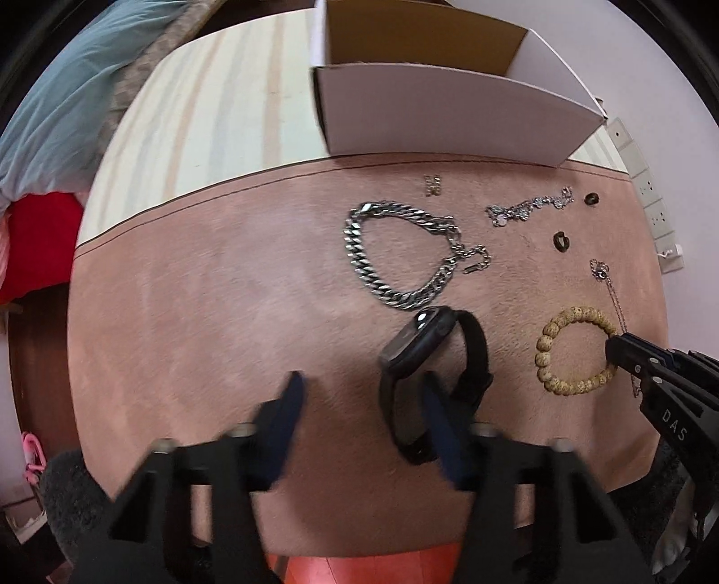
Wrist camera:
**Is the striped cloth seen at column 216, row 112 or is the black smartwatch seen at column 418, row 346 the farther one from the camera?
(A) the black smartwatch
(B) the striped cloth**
(B)

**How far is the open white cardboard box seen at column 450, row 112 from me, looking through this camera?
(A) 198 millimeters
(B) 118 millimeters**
(B)

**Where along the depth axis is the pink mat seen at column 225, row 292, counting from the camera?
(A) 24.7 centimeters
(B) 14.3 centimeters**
(B)

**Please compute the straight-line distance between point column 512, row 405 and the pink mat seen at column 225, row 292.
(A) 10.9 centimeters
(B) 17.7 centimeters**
(B)

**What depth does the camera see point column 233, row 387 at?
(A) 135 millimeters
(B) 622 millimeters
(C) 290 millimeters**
(A)

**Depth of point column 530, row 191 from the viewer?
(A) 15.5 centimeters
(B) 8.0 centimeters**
(A)

